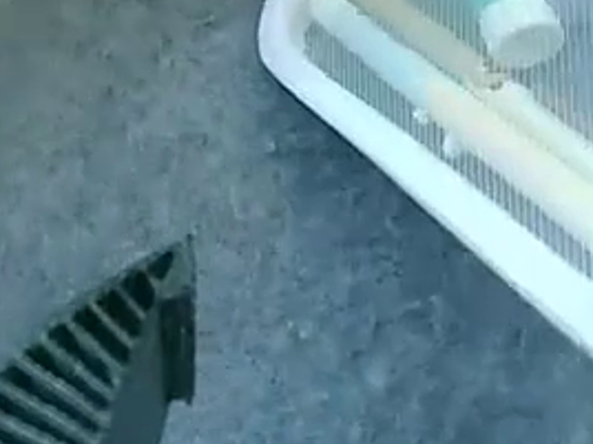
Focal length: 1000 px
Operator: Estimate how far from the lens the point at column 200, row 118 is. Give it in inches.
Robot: ~12.8 in
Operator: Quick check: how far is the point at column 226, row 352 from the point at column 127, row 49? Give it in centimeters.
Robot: ~10.7 cm
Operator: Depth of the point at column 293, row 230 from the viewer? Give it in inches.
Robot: ~12.2 in
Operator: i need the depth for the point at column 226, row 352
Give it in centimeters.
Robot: ~31.1 cm
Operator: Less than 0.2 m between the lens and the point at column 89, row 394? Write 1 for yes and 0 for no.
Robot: 1
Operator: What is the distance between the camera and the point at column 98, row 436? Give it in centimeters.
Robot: ~10.0 cm
